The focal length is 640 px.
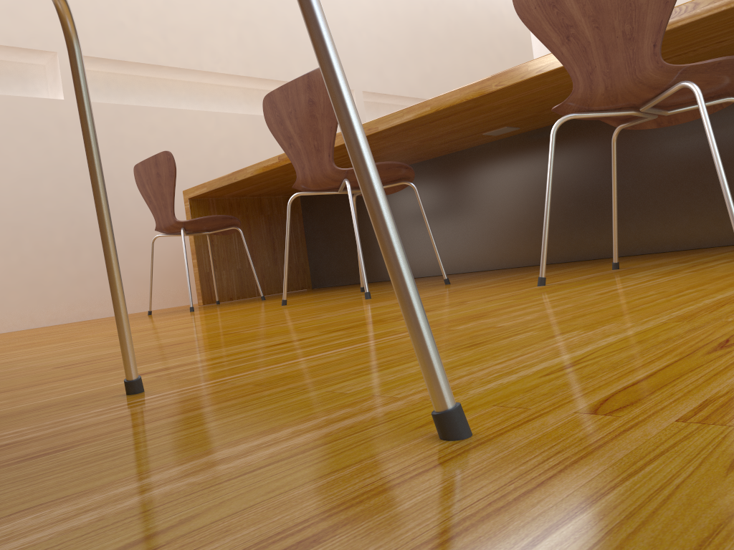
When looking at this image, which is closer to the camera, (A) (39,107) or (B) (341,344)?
(B) (341,344)

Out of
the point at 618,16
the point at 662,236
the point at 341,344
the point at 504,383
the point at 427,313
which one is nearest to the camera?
the point at 504,383

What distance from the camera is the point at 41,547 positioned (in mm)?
257

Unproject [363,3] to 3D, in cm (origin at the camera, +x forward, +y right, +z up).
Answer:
(510, -3, 218)

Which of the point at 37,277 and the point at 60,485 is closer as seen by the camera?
the point at 60,485

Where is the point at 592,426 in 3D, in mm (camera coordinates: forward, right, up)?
(322, 114, -77)

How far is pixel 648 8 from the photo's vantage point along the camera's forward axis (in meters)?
1.20

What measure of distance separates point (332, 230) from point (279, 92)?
1.63 metres

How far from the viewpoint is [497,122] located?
2.35m

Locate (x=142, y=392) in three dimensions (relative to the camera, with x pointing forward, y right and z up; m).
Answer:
(0.63, -0.22, -0.12)

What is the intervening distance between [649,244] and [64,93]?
3.04 meters

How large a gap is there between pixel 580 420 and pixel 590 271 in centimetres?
149

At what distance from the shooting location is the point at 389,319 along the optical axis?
107 cm

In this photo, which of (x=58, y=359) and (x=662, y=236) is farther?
(x=662, y=236)

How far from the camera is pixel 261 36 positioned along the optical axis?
4397mm

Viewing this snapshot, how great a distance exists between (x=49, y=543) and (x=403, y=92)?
5362mm

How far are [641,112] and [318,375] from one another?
43.0 inches

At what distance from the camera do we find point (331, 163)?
1.92m

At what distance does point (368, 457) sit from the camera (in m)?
0.32

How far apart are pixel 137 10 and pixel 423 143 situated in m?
2.25

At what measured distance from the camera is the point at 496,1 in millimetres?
6419

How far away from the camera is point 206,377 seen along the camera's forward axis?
2.23 feet

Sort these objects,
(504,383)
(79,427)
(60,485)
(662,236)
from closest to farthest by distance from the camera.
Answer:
(60,485) < (504,383) < (79,427) < (662,236)
